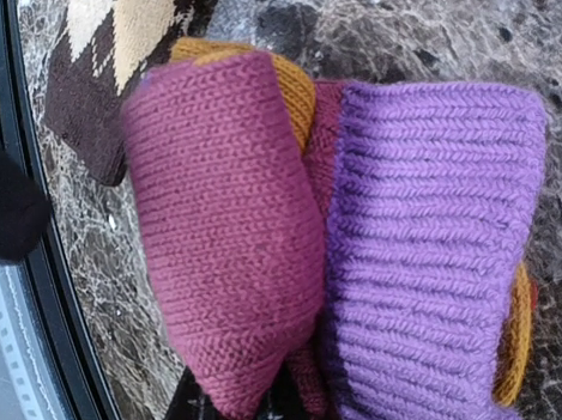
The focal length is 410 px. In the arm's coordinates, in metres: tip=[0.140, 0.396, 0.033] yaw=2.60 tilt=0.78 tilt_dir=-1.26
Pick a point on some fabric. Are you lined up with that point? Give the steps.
Fabric: pixel (439, 163)
Spot straight below the gripper: (295, 343)
Error right in the image ≈ 0.035 m
Error up in the image ≈ 0.043 m
Image right, in the arm's axes = (cos(yaw), sin(yaw)) = (cos(2.60), sin(2.60)) = (-0.857, 0.516)
Image up, in the arm's axes = (-sin(yaw), cos(yaw)) = (-0.516, -0.857)
Move = error right × image right + error up × image up = 0.035 × (-0.857, 0.516) + 0.043 × (-0.516, -0.857) = (-0.052, -0.019) m
Target = tip + move = (0.140, 0.396) + (-0.052, -0.019) = (0.088, 0.377) m
Length of the move = √((-0.052)² + (-0.019)²) = 0.055 m
Lined up (within 0.02 m)? 0.055 ≥ 0.02, so no
